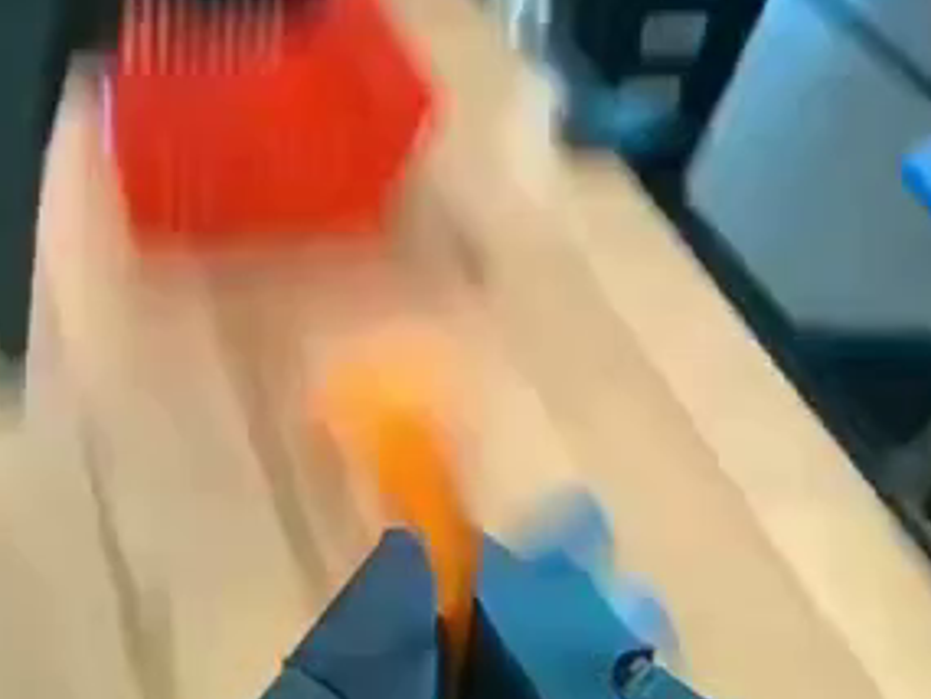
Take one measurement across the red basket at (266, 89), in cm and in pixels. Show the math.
True size: about 10.6 cm
Edges: (113, 125), (427, 90)
Size in pixels = sqrt((427 - 113)^2 + (125 - 90)^2) = 316 px
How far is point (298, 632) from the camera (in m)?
0.271
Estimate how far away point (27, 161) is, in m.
0.152
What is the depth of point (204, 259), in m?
0.361
